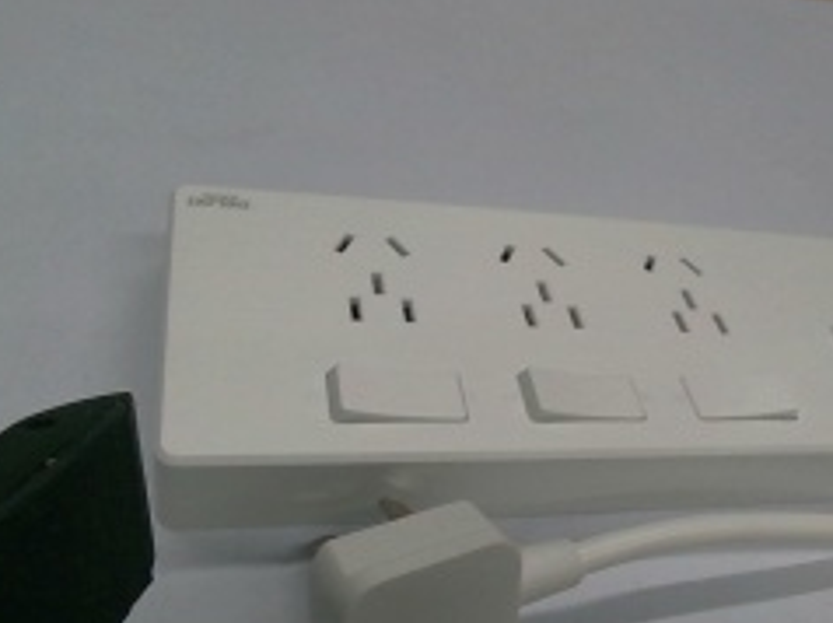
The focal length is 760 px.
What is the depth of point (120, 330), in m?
0.191
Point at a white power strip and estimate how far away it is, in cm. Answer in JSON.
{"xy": [519, 362], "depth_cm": 18.2}
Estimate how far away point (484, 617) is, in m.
0.141
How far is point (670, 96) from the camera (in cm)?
34.1
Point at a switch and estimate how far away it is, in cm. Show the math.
Pixel: (376, 393)
Opposite edges: (330, 393), (460, 393)
Span in pixels = 460 - 330 = 130 px
True span ~ 2.9 cm
Depth = focal length * true span / span in pixels = 760 * 2.9 / 130 = 17.0 cm
